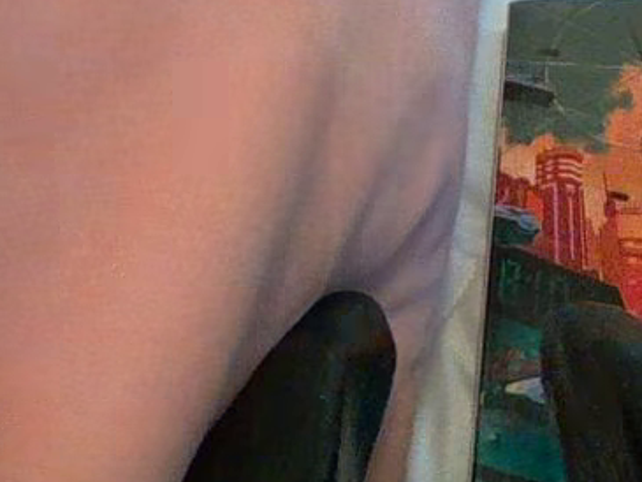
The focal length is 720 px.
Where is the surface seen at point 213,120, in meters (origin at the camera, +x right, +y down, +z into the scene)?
(-0.010, -0.012, 0.072)

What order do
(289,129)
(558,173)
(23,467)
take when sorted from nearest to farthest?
(23,467) < (289,129) < (558,173)

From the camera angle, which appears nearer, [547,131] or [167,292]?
[167,292]

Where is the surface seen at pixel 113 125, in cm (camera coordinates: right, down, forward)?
(-1.9, -1.1, 6.9)

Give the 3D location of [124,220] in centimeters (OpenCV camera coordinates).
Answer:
(-1.7, -0.2, 6.4)

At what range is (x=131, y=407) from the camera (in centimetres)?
5.9

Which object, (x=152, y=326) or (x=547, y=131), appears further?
(x=547, y=131)

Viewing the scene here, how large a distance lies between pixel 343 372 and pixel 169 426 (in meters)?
0.019

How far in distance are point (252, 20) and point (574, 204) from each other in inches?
4.15

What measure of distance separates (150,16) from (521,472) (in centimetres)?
10.4

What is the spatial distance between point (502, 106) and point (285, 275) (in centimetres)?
11.9

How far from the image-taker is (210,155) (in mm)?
70

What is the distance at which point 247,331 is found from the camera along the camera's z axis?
70 mm

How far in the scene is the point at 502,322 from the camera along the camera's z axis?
0.149 m

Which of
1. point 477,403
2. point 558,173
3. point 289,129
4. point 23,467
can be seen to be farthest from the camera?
point 558,173

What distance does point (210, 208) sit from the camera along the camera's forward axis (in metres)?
0.068

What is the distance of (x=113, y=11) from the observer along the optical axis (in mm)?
75

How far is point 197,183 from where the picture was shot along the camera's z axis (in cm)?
6.8

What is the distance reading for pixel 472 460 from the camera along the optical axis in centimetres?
13.9

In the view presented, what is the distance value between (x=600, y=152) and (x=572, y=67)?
0.029m

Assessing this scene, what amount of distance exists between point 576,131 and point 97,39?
0.426ft

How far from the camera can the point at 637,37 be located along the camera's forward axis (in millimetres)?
186
